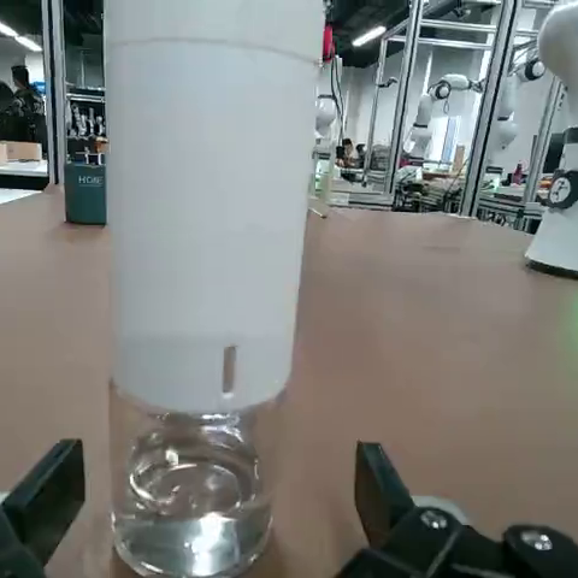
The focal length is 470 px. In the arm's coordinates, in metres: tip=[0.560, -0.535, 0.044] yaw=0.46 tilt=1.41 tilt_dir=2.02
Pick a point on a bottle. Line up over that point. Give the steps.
Bottle: at (193, 494)
Where the gripper would land: (217, 563)
Error right in the picture ≈ -0.008 m
Error up in the picture ≈ -0.009 m (measured parallel to the ground, though from here the point appears above the landing spot)
Picture right, in the arm's axes = (cos(yaw), sin(yaw)) = (cos(0.46), sin(0.46)) = (0.896, 0.444)
Picture up, in the arm's axes = (-sin(yaw), cos(yaw)) = (-0.444, 0.896)
Move = error right · picture right + error up · picture up = -0.008 · (0.896, 0.444) + (-0.009) · (-0.444, 0.896) = (-0.003, -0.012) m
Goal = tip + move = (0.560, -0.535) + (-0.003, -0.012) = (0.557, -0.547) m
Length of the move = √((-0.003)² + (-0.012)²) = 0.012 m
Lined up already (within 0.02 m)? 0.012 < 0.02, so yes
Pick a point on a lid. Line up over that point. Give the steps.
Lid: at (211, 204)
Where the gripper would land: (217, 563)
Error right in the picture ≈ -0.006 m
Error up in the picture ≈ -0.012 m (measured parallel to the ground, though from here the point appears above the landing spot)
Picture right, in the arm's axes = (cos(yaw), sin(yaw)) = (cos(0.46), sin(0.46)) = (0.896, 0.444)
Picture up, in the arm's axes = (-sin(yaw), cos(yaw)) = (-0.444, 0.896)
Move = error right · picture right + error up · picture up = -0.006 · (0.896, 0.444) + (-0.012) · (-0.444, 0.896) = (0.000, -0.013) m
Goal = tip + move = (0.560, -0.535) + (0.000, -0.013) = (0.560, -0.548) m
Length of the move = √(0.000² + (-0.013)²) = 0.013 m
Lined up already (within 0.02 m)? 0.013 < 0.02, so yes
